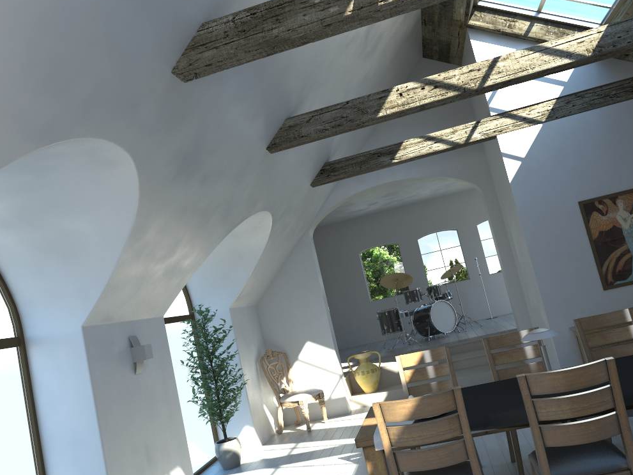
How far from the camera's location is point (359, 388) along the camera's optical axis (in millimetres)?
8840

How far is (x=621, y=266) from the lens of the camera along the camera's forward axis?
6.41 meters

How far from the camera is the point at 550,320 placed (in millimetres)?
6513

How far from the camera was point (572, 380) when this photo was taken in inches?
109

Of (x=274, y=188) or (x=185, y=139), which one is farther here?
(x=274, y=188)

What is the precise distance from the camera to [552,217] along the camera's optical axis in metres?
6.59

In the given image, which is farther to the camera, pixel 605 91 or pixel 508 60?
pixel 605 91

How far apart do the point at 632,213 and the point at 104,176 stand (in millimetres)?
5669

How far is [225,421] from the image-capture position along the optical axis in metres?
6.56

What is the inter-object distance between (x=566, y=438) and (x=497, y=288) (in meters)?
10.4

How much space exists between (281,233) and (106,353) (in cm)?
329

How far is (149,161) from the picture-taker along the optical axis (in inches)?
147

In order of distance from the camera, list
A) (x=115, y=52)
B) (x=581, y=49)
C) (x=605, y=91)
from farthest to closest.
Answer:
(x=605, y=91) > (x=581, y=49) > (x=115, y=52)

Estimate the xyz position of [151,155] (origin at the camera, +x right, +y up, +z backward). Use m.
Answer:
(-1.08, 0.53, -3.70)

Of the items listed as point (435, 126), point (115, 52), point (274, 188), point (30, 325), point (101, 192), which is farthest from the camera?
point (435, 126)

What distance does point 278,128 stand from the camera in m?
5.25

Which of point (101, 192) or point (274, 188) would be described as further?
point (274, 188)

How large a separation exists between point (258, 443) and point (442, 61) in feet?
19.3

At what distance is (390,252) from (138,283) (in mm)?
9363

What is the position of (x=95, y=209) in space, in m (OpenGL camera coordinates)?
(-1.53, 0.19, -3.92)

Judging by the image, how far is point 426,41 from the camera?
7743mm

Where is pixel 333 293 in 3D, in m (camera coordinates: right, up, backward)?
(0.40, -1.34, -13.53)

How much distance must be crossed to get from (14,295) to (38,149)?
6.50ft
